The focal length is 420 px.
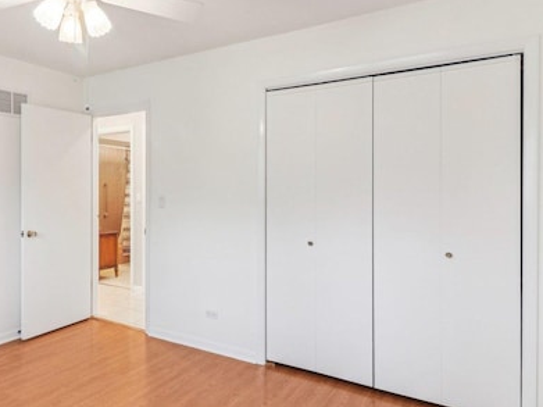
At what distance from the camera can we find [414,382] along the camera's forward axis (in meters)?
2.81

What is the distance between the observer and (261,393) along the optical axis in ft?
9.13

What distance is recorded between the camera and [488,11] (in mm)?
2548

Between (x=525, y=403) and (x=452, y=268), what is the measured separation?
0.77 m

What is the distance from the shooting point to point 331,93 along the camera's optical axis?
298 centimetres

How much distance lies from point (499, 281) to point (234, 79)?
220 centimetres

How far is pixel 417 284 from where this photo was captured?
2.77 meters

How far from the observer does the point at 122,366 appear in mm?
3032

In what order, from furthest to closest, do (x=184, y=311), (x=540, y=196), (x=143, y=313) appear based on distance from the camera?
(x=143, y=313) > (x=184, y=311) > (x=540, y=196)

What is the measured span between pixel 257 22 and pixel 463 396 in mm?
2633

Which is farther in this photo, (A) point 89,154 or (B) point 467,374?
(A) point 89,154

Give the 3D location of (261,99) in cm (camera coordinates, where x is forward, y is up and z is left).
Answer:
(318, 79, 9)

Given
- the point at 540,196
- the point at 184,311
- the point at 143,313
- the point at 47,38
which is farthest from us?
the point at 143,313

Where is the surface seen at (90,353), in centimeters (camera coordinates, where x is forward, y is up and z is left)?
(322, -120, 145)

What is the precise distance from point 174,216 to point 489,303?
90.8 inches

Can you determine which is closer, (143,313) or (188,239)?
(188,239)

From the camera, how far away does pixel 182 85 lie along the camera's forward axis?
11.4ft

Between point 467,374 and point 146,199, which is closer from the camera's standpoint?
point 467,374

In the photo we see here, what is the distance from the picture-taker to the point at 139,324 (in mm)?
3929

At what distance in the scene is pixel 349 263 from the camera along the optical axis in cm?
296

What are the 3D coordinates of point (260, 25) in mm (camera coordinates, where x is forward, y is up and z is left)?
(2903, 1230, 90)

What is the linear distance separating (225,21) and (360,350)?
2.38m

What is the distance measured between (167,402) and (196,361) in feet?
2.10
